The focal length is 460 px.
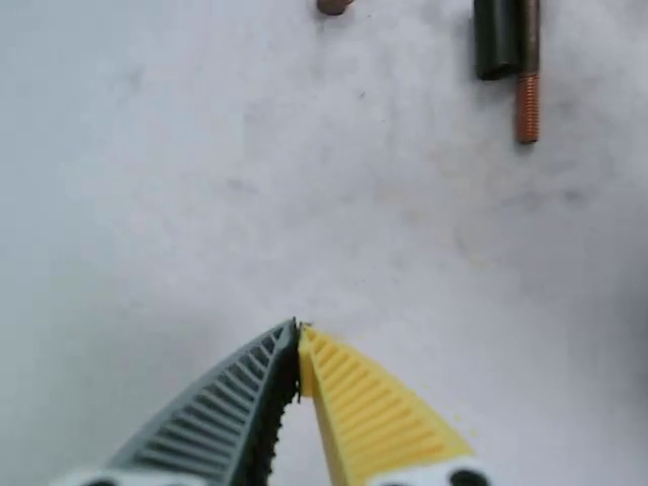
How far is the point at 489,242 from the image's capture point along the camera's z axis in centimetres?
20.6

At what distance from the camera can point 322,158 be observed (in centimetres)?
22.0

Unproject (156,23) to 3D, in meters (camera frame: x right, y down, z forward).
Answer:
(-0.087, -0.113, 0.235)

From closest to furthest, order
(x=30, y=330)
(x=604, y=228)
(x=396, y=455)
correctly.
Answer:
(x=396, y=455) → (x=604, y=228) → (x=30, y=330)

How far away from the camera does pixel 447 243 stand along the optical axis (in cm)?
21.0

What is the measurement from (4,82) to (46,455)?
20.8 centimetres

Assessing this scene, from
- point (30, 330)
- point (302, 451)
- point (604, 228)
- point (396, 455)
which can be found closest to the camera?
point (396, 455)

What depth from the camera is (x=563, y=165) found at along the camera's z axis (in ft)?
0.66

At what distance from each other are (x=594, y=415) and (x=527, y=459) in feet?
0.12

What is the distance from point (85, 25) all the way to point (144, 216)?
107mm

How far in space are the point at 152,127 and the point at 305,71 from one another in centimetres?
8.4

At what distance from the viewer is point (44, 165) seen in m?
0.25

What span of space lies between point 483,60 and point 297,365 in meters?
0.15

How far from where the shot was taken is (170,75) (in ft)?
0.77

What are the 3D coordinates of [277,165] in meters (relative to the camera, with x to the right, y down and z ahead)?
(-0.024, -0.038, 0.224)

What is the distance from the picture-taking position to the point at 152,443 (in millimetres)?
84

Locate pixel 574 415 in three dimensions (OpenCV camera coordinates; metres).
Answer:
(0.109, 0.075, 0.200)

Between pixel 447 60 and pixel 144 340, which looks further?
pixel 144 340

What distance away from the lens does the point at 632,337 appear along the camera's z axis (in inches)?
7.70

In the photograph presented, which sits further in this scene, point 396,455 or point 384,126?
point 384,126

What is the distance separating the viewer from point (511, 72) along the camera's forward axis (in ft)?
0.66

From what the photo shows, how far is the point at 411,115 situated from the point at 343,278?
3.25 inches

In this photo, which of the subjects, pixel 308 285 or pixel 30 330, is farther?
pixel 30 330
